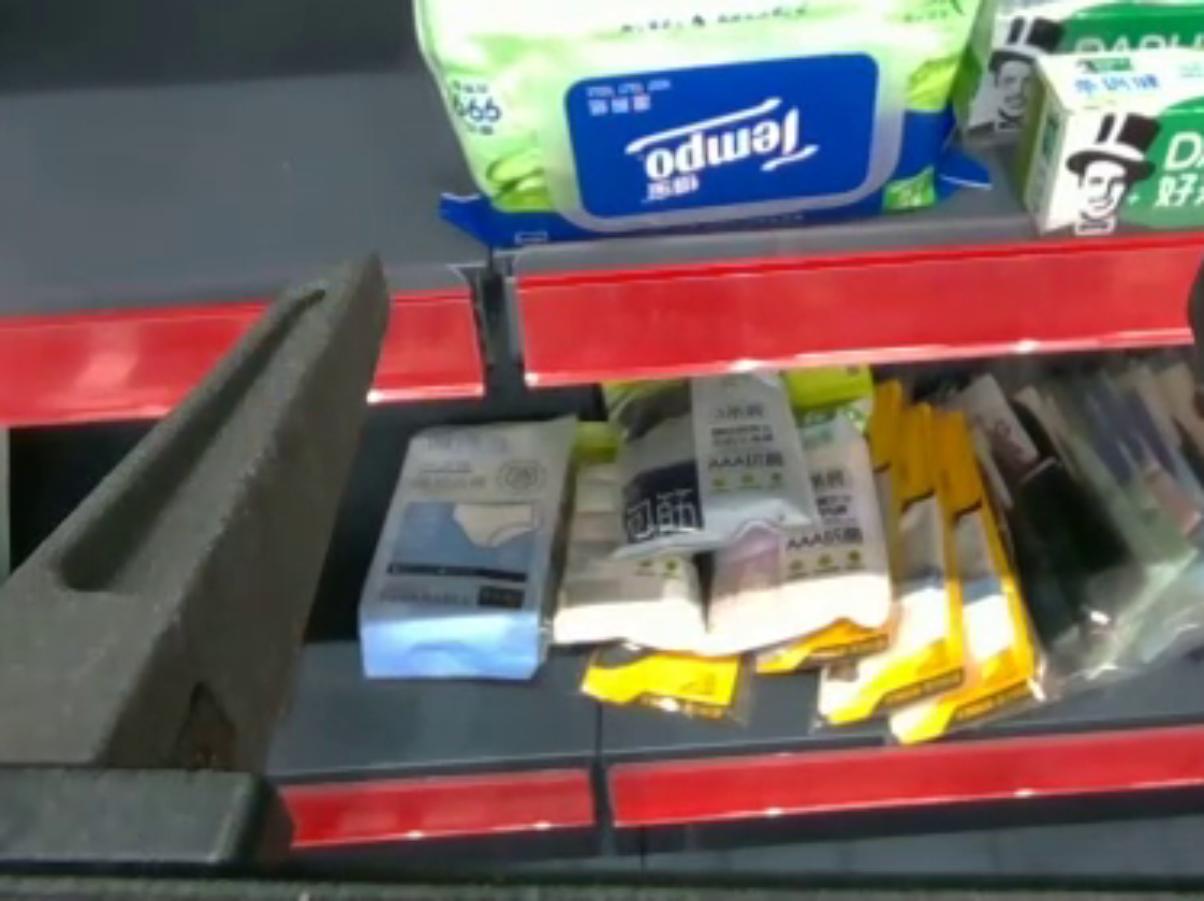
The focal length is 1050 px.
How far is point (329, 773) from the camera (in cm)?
68.5
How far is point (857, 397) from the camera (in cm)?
83.7
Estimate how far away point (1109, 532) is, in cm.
84.2
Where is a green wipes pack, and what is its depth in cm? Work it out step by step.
Location: (700, 65)
Endpoints: (444, 101), (988, 39)
Apparent size = sqrt((988 - 444)**2 + (101 - 39)**2) = 548 px
Physical size ~ 17.7 cm
Distance = focal length * physical size / apparent size = 1050 * 17.7 / 548 = 33.9 cm
